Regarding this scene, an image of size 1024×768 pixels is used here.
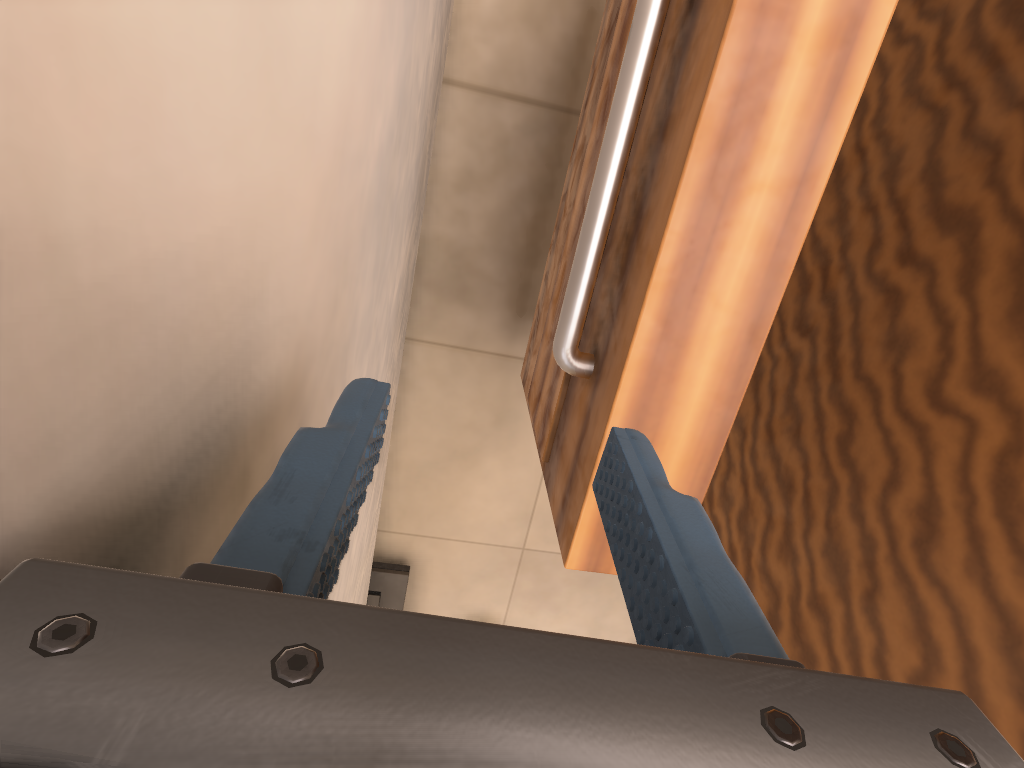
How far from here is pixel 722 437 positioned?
311 millimetres

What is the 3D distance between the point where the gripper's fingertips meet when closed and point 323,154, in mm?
102

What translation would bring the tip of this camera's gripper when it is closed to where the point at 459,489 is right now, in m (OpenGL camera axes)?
(-0.079, -0.153, -0.743)

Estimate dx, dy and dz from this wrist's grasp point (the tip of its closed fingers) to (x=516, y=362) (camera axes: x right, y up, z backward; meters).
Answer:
(0.011, 0.045, -0.668)

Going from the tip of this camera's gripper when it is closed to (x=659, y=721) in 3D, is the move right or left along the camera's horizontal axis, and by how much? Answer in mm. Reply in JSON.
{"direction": "right", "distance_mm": 19}

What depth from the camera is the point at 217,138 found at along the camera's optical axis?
0.325 ft

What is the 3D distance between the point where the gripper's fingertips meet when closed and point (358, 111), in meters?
0.143

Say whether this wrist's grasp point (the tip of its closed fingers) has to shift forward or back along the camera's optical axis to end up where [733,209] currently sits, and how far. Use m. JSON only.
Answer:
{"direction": "forward", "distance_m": 0.113}

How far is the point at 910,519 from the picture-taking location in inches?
17.91

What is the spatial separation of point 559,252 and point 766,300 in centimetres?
26.6

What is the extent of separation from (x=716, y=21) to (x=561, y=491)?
0.882ft

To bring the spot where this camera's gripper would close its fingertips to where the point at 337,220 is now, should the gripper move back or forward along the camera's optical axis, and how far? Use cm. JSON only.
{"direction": "forward", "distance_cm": 5.6}

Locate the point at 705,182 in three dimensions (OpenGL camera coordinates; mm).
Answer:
(89, 93, -259)

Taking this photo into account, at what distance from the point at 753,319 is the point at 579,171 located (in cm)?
26.4

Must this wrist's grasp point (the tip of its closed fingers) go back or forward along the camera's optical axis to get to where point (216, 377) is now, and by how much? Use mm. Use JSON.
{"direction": "back", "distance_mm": 35}

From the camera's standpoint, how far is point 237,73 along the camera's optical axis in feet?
0.337

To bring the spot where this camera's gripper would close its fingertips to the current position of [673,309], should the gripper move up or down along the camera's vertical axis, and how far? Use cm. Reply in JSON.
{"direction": "up", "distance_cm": 5.1}

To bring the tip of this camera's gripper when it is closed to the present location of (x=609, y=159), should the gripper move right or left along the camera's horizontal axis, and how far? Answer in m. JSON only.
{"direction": "right", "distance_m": 0.057}

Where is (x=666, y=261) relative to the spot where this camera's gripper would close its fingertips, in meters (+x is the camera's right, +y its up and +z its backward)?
(0.079, 0.073, -0.120)

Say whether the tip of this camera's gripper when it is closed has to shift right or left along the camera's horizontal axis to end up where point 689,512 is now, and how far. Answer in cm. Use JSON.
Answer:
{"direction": "right", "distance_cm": 4.2}
